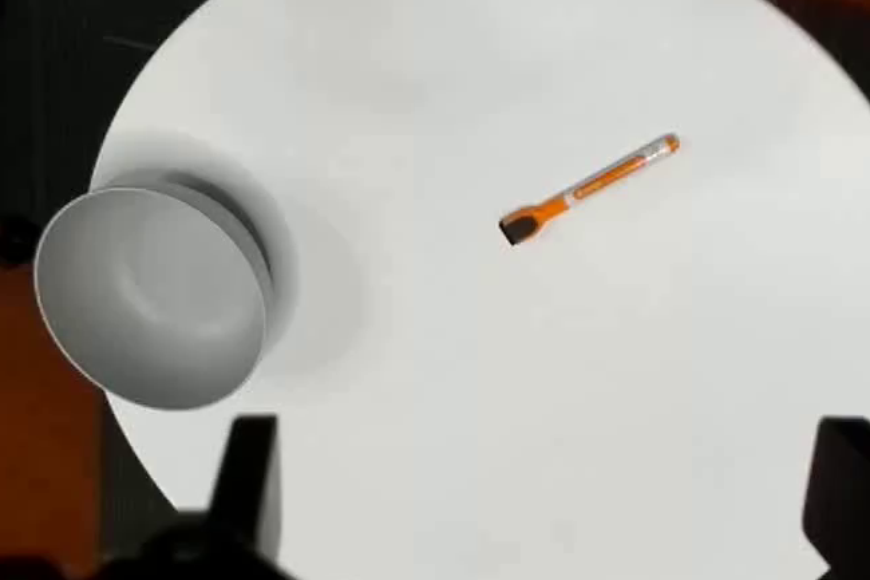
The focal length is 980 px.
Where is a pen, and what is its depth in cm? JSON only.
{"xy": [592, 190], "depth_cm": 62.1}
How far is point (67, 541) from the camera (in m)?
1.666
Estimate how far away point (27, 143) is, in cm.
138.2
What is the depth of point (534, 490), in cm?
74.3
